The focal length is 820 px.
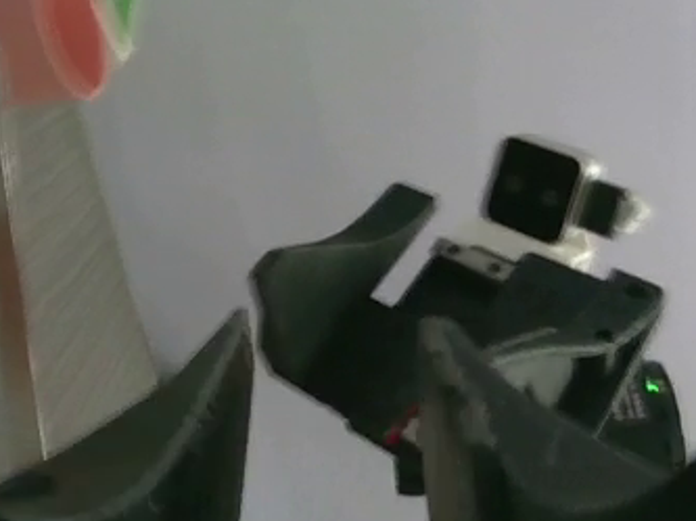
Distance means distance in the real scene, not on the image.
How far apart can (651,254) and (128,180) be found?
0.493m

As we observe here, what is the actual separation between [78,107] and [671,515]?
0.665 metres

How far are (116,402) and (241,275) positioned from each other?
0.190 metres

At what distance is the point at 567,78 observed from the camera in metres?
0.711

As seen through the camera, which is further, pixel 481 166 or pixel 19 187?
pixel 481 166

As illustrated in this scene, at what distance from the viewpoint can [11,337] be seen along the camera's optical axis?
0.501m

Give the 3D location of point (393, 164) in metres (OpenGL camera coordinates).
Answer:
(0.042, 0.088, -0.743)

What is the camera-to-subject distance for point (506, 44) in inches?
27.59

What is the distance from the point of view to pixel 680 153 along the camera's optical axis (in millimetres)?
734

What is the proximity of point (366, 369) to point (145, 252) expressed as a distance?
1.652ft

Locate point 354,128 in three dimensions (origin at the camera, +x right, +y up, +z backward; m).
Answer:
(0.006, 0.118, -0.731)

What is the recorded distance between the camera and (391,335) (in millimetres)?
328

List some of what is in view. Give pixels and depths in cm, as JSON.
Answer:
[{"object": "pink cup", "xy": [36, 9], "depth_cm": 36.4}]

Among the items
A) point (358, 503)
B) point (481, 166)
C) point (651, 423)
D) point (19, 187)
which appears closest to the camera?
point (651, 423)

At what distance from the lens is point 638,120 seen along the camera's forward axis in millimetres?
723

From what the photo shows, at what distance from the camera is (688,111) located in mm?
720

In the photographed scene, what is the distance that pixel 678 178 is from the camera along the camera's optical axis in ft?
2.441

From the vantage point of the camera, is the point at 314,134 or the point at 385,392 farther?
the point at 314,134
